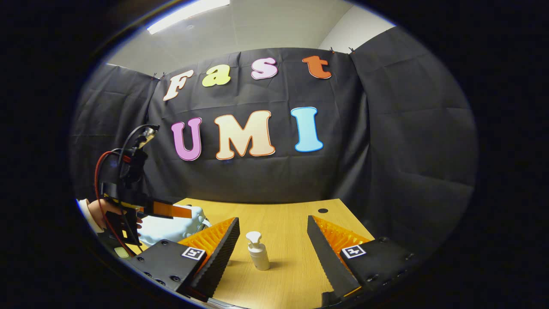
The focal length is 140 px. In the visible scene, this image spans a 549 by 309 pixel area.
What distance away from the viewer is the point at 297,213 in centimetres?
67.0

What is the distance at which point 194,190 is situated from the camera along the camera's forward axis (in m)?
0.867

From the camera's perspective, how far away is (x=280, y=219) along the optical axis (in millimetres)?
619

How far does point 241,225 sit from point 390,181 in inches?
33.97

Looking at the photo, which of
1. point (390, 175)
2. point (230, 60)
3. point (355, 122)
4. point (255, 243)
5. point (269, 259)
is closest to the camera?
point (255, 243)

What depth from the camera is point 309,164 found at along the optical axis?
778 mm

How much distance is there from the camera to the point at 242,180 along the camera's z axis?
0.826 meters

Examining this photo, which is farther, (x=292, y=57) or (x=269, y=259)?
(x=292, y=57)

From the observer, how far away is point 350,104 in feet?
2.455

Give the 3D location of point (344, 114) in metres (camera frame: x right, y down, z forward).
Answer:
(0.445, -0.320, 0.752)

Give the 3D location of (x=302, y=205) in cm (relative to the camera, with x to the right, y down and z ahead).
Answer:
(16.4, 31.2, 75.0)

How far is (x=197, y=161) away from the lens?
0.826m

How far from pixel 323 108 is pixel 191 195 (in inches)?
46.47

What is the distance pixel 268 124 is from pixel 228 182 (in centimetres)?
48.3

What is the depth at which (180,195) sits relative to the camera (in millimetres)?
889

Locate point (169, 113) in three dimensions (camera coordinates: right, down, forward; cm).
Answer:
(-87.4, -42.2, 83.4)

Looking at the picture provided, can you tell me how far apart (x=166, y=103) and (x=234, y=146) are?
2.786 feet

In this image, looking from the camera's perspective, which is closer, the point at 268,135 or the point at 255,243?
the point at 255,243

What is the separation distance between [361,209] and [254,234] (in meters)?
0.846

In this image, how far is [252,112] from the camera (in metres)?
0.835

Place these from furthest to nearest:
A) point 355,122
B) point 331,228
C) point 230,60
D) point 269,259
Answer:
point 230,60
point 355,122
point 269,259
point 331,228

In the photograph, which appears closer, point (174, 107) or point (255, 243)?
point (255, 243)

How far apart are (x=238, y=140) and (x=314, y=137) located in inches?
18.08
